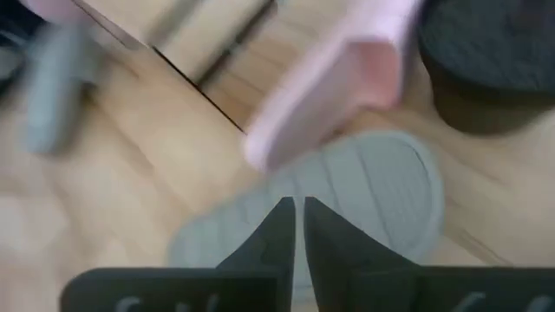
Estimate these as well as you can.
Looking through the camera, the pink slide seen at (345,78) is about 24.0 centimetres away.
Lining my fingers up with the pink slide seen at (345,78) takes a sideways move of 4.8 centimetres to the right.
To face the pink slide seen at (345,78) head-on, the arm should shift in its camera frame up.
